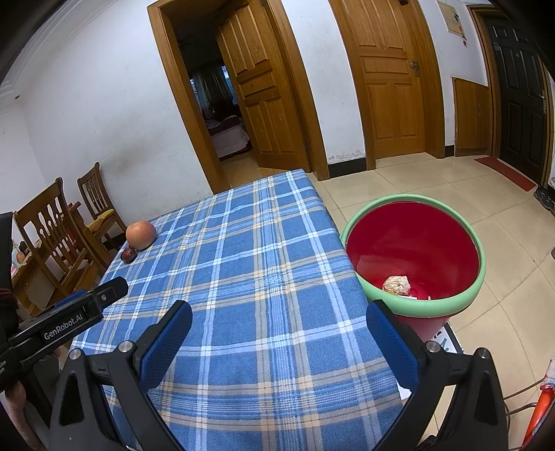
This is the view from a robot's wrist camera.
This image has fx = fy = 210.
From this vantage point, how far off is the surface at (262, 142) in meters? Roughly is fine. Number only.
2.14
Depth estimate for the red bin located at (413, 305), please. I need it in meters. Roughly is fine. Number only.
0.19
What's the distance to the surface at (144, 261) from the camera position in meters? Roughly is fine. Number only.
0.40
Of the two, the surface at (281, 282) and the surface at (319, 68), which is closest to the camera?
surface at (281, 282)
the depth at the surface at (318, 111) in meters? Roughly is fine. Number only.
1.37
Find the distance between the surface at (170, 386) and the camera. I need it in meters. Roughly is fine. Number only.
0.18
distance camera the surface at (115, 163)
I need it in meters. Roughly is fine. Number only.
1.40
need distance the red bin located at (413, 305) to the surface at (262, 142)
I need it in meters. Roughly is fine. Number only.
2.28
